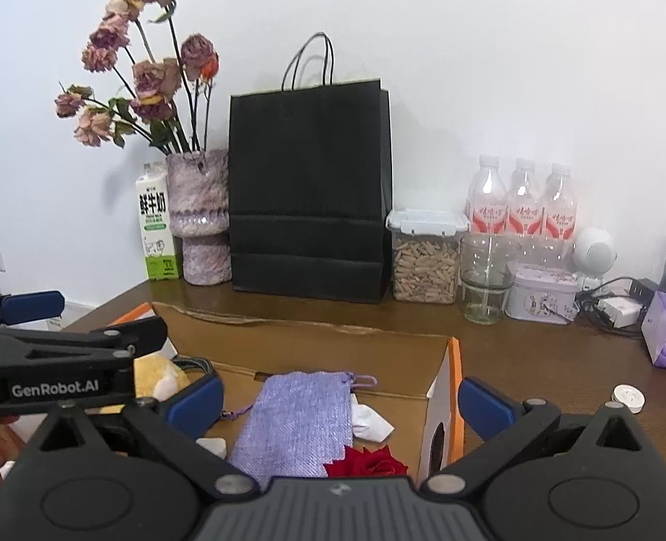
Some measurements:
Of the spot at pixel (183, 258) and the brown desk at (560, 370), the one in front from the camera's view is the brown desk at (560, 370).
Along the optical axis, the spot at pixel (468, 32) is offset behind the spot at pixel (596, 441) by 41.6 cm.
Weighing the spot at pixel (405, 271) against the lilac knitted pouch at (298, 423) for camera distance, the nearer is the lilac knitted pouch at (298, 423).
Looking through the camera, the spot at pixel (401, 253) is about 51.7 cm away.
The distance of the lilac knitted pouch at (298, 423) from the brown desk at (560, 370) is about 29.9 cm.
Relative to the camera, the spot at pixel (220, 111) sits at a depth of 63.6 cm.
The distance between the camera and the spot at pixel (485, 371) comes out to 35.8 cm.
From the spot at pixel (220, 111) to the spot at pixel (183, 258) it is 29.3 cm.
